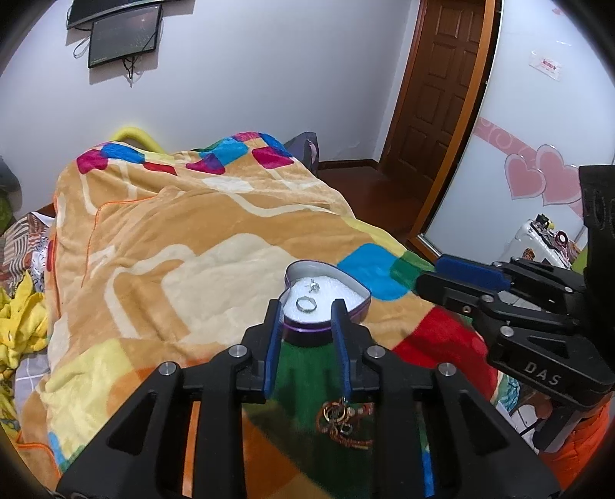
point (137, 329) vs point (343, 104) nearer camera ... Point (137, 329)
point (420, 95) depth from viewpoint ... 1.51m
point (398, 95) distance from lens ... 1.69m
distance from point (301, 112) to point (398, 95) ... 0.96m
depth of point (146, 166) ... 0.49m
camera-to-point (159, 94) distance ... 0.91m
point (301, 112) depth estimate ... 1.50m
